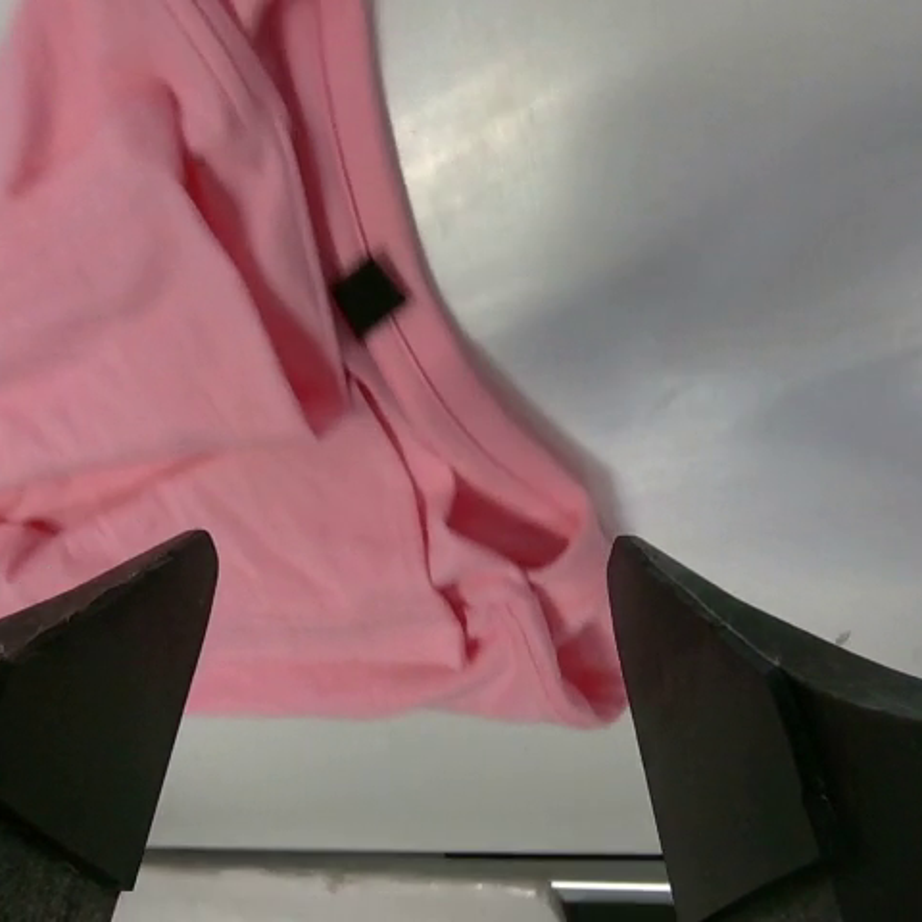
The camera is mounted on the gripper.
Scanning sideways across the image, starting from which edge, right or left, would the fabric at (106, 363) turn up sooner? left
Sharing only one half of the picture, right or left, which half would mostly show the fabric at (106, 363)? left
